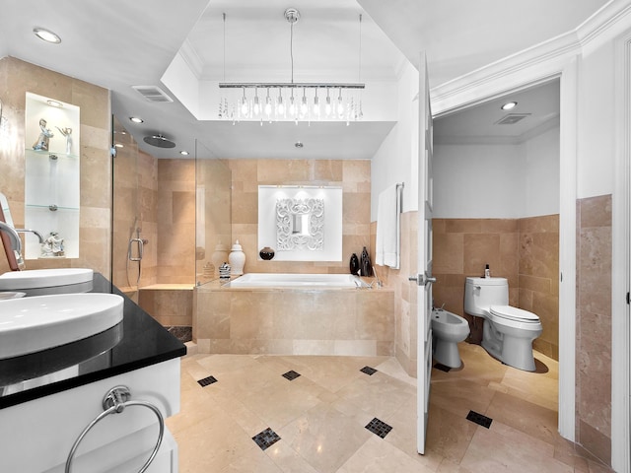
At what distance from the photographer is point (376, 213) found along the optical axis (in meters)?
3.27

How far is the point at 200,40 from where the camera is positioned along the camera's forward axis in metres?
2.06

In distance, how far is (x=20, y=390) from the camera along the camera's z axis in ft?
1.36

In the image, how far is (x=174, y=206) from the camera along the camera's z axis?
11.8 feet

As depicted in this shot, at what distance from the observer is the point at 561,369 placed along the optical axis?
1506 mm

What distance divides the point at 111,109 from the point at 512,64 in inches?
124

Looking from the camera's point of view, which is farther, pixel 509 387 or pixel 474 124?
pixel 474 124

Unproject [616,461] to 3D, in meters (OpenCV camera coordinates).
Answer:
(1.50, 1.12, 1.27)

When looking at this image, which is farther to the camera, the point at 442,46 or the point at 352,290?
the point at 352,290

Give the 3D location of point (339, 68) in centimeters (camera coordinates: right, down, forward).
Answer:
(22, -156, 235)

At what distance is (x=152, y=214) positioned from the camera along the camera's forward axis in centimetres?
348

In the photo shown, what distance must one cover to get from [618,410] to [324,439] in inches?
59.2

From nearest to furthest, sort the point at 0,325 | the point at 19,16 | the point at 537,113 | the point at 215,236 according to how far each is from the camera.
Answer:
the point at 0,325 → the point at 19,16 → the point at 537,113 → the point at 215,236

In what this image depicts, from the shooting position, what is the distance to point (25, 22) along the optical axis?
140cm

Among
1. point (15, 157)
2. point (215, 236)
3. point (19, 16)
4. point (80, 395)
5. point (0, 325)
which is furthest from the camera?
point (215, 236)

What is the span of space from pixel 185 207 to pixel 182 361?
210 cm

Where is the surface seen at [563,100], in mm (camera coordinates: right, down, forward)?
(1472, -810, 1506)

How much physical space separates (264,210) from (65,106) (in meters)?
2.16

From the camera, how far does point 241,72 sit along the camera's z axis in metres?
2.38

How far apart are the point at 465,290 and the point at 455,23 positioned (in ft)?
7.93

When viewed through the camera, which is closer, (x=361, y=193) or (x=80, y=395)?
(x=80, y=395)

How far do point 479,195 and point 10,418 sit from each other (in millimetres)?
3524

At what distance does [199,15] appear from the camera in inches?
54.4
